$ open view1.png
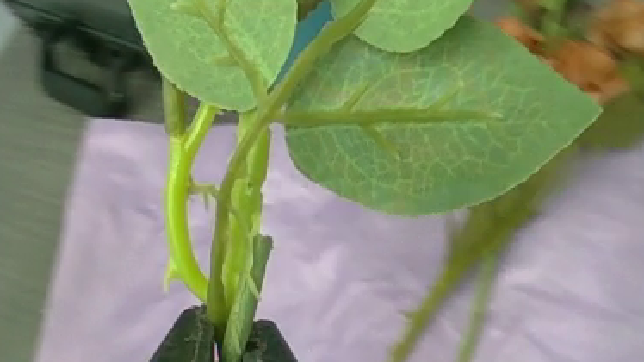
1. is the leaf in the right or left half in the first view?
right
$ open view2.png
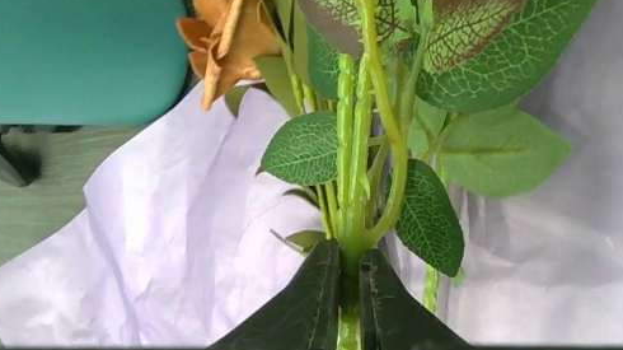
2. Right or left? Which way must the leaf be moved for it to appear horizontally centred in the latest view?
left
